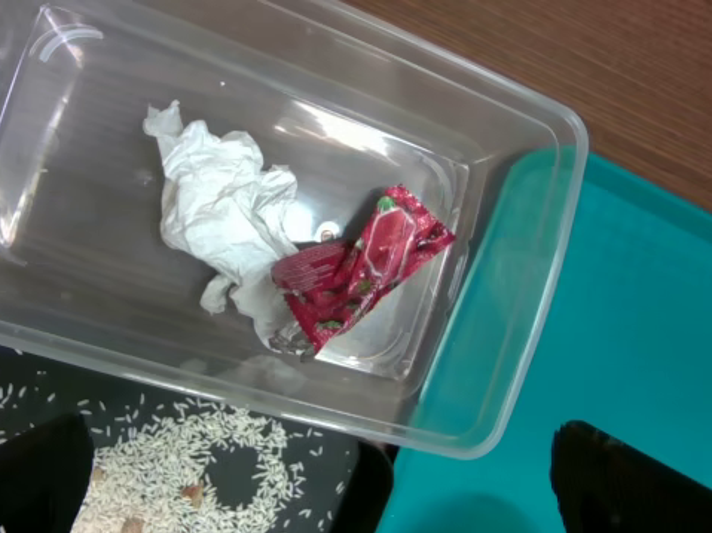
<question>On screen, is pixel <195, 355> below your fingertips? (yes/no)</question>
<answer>No.</answer>
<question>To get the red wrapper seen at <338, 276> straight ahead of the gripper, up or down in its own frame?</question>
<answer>Shift down.</answer>
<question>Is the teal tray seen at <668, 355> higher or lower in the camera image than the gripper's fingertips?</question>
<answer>In the camera image, the teal tray seen at <668, 355> appears higher than the gripper's fingertips.</answer>
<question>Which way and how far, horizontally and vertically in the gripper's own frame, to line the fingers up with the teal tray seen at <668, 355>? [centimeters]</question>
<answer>Move the gripper 27.6 cm to the right and 16.0 cm down.</answer>
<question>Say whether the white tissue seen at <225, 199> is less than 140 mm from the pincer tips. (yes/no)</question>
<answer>No.</answer>
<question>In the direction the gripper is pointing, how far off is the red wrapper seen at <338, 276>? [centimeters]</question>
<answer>Close to 18.6 cm.</answer>
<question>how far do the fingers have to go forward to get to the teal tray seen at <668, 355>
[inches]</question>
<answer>9.7 in or so.</answer>
